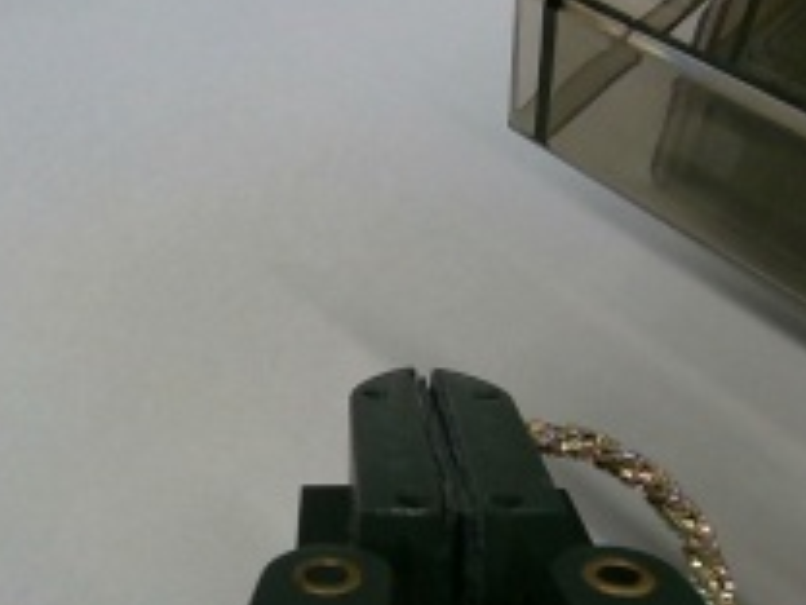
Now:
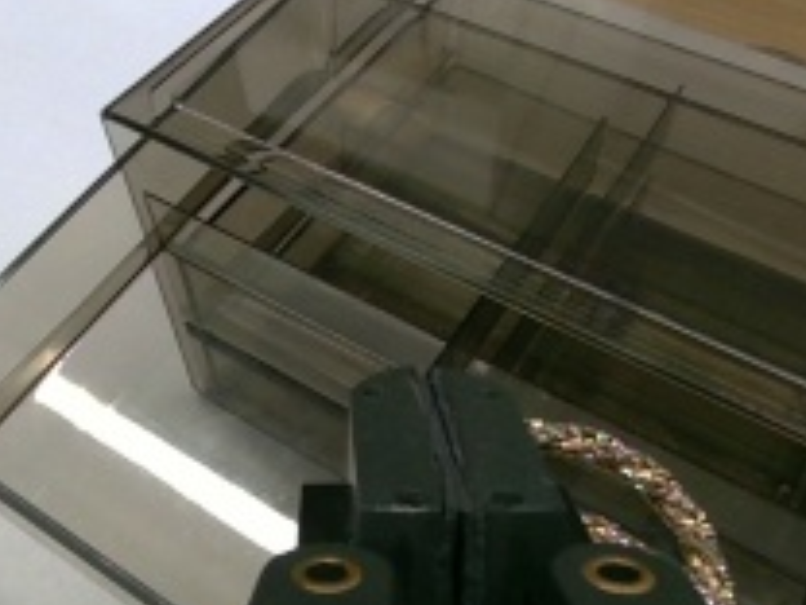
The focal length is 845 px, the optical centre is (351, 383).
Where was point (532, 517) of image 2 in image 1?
on the gripper
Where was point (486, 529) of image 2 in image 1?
on the gripper
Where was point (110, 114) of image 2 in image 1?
out of view
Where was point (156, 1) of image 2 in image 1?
out of view
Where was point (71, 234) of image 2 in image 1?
out of view
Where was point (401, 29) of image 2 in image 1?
out of view
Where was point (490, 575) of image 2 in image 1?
on the gripper
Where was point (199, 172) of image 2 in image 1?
out of view
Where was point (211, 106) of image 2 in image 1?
out of view
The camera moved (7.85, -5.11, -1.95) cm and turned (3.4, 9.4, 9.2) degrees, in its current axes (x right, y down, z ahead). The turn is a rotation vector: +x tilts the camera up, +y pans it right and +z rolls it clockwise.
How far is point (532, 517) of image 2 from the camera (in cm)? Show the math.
In image 1: it moves with the camera, so can't triangulate
Depth ≈ 7.7 cm
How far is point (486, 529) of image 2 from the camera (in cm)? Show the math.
In image 1: it moves with the camera, so can't triangulate
Depth ≈ 7.7 cm
